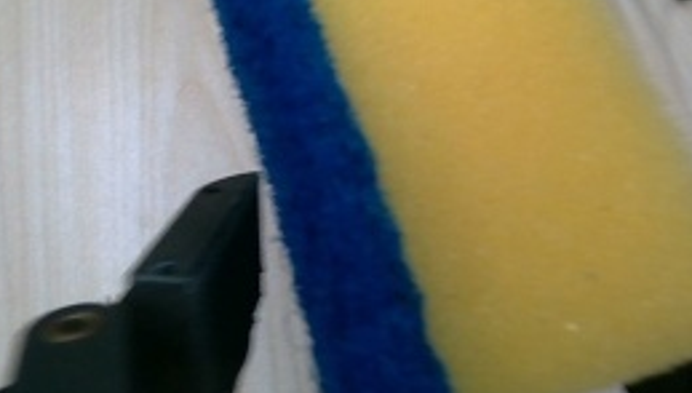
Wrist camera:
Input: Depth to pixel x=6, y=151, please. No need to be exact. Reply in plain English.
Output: The distance between the lens and pixel x=6, y=151 is 170 mm.
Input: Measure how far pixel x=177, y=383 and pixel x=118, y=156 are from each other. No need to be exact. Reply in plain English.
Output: Between pixel x=177, y=383 and pixel x=118, y=156, the distance is 113 mm.
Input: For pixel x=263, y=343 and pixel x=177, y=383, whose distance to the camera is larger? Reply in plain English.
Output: Seen from the camera, of pixel x=263, y=343 and pixel x=177, y=383 the further one is pixel x=263, y=343.
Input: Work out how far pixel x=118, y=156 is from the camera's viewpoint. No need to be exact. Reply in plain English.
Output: Pixel x=118, y=156 sits 168 mm from the camera.
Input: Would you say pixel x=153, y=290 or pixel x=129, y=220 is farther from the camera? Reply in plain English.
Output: Seen from the camera, of pixel x=153, y=290 and pixel x=129, y=220 the further one is pixel x=129, y=220.
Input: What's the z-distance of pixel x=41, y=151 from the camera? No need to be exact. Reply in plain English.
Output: The depth at pixel x=41, y=151 is 170 mm.
